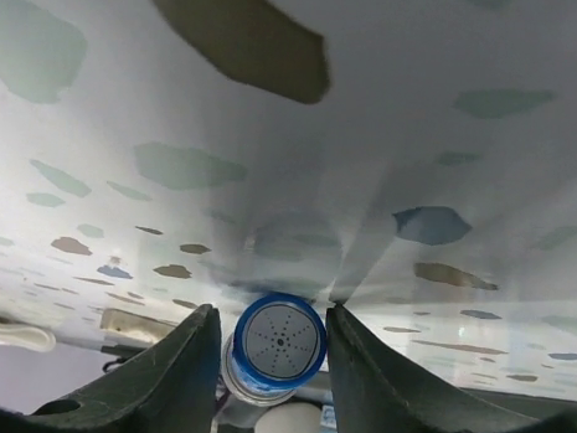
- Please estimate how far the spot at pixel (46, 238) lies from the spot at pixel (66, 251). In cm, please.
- I'd say 1.0cm.
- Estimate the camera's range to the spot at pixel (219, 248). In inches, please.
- 4.5in, roughly.
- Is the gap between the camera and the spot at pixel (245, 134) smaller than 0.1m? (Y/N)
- Y.
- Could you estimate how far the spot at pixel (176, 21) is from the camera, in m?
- Somewhere near 0.046m.
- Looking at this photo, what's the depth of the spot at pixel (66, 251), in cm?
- About 15.0cm from the camera.
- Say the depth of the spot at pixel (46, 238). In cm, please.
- Somewhere near 14.0cm.
